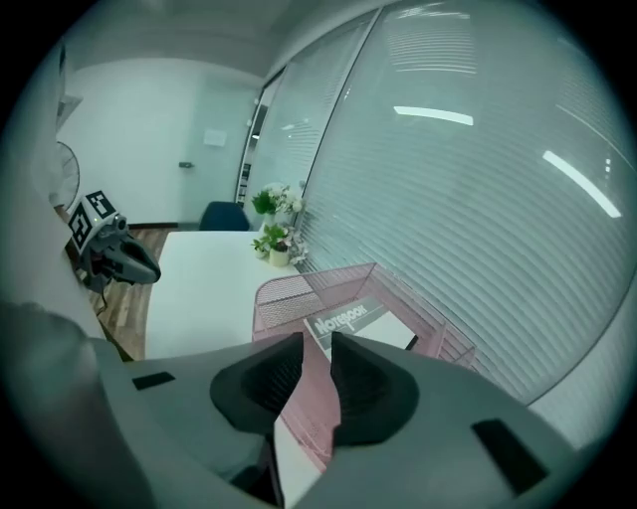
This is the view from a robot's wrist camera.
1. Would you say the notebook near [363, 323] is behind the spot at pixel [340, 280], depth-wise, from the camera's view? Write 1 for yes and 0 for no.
0
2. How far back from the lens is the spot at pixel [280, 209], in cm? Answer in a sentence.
The spot at pixel [280, 209] lies at roughly 61.4 centimeters from the camera.
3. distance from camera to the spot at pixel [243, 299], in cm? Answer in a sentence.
The camera is separated from the spot at pixel [243, 299] by 47.7 centimeters.
